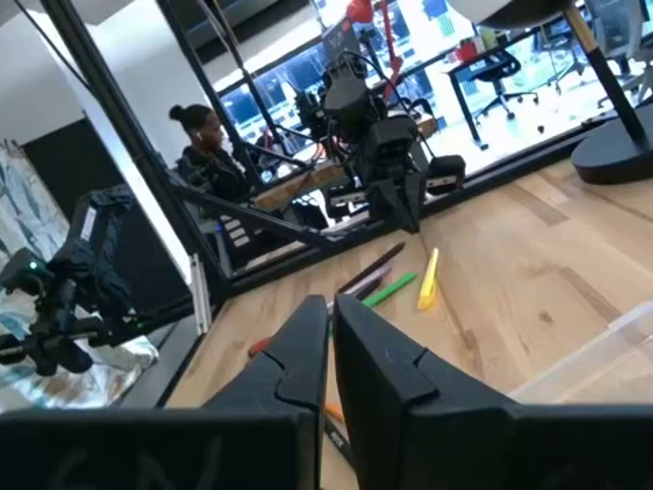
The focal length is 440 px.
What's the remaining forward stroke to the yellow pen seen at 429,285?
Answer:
37.7 cm in the pointing direction.
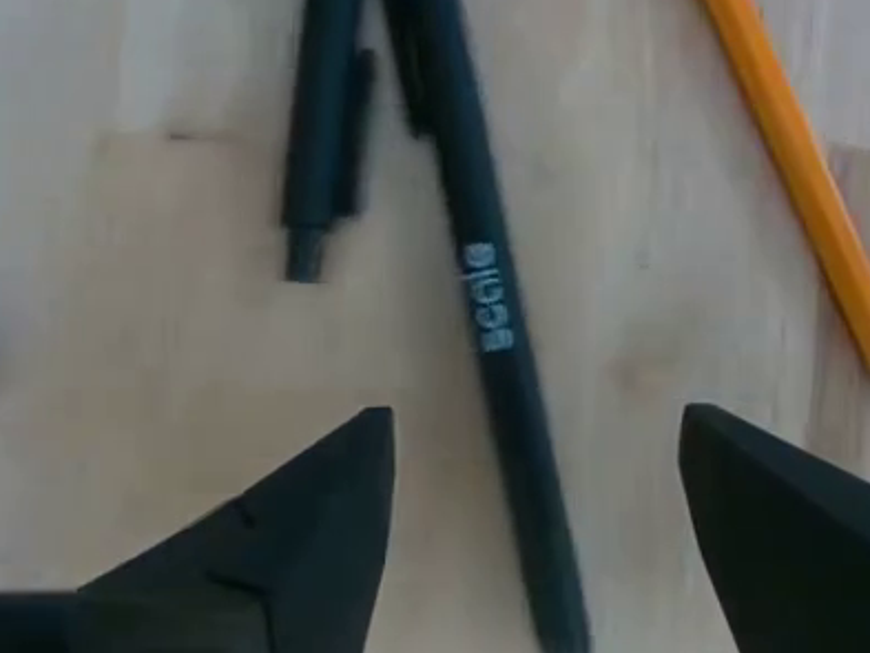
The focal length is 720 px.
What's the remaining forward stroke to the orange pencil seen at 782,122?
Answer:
4.1 cm in the pointing direction.
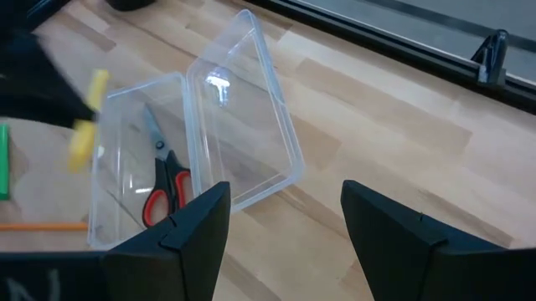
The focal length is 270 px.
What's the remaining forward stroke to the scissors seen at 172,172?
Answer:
20.8 cm in the pointing direction.
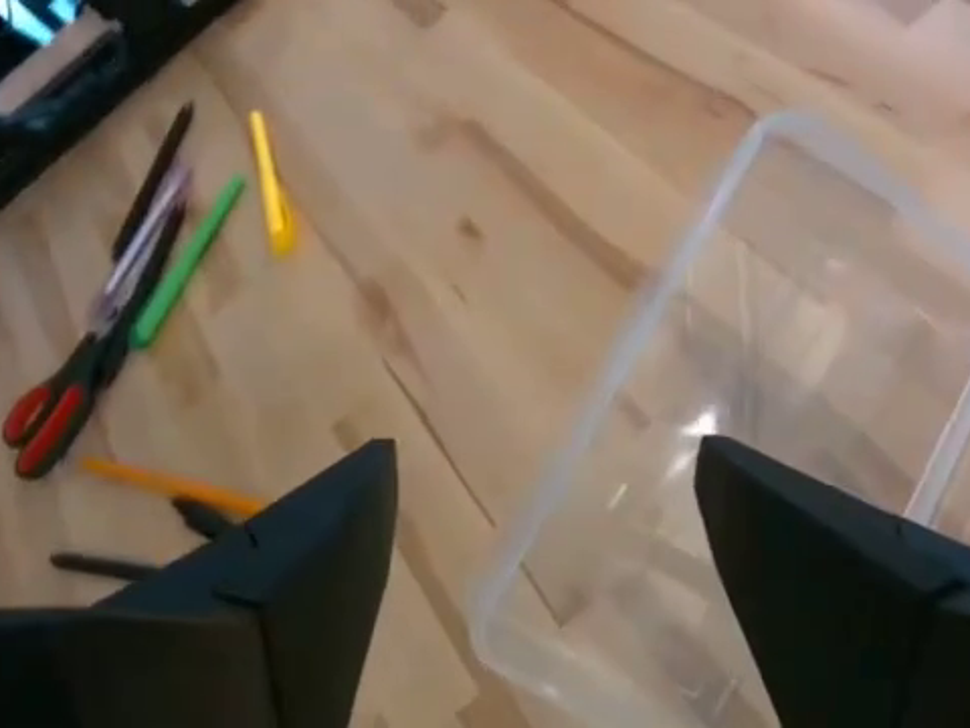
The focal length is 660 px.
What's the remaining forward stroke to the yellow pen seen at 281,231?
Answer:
33.4 cm in the pointing direction.
